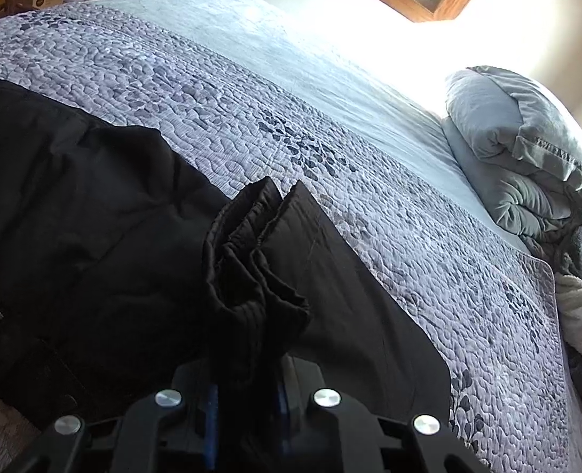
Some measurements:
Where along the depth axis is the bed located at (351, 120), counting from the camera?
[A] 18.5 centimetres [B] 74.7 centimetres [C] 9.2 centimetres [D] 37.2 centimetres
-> B
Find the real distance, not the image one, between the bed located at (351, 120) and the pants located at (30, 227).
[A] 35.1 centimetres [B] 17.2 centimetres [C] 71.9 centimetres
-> C
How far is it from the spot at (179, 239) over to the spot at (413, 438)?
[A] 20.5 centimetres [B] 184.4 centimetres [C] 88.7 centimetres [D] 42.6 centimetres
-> A
